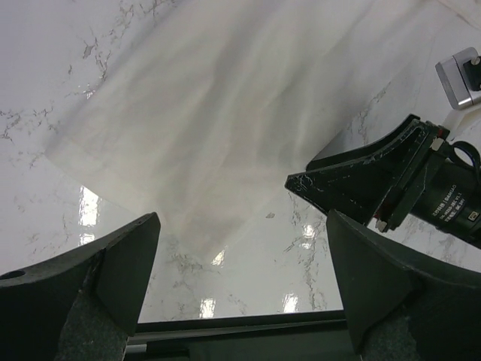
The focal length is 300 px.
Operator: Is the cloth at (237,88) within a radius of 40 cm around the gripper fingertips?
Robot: yes
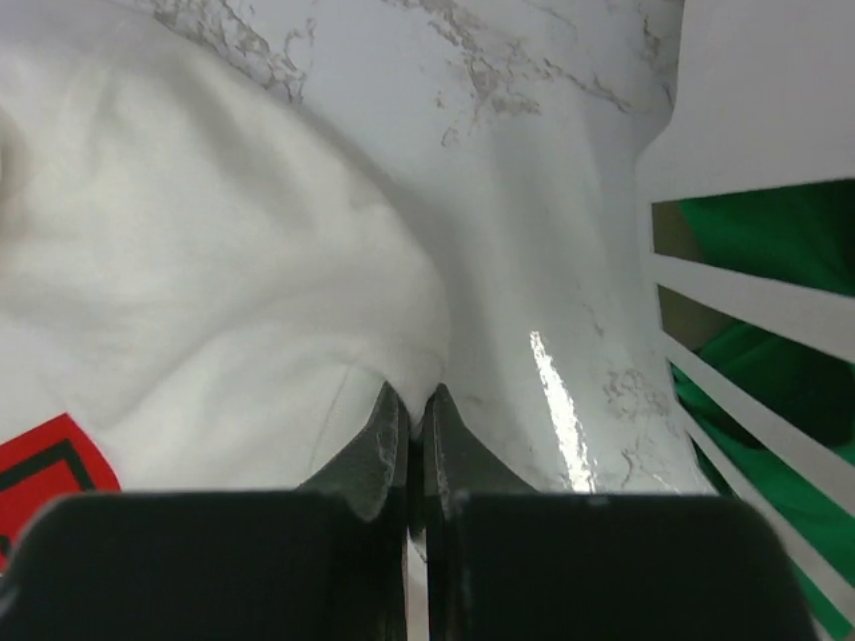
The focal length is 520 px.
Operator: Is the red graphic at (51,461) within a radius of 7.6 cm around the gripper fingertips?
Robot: no
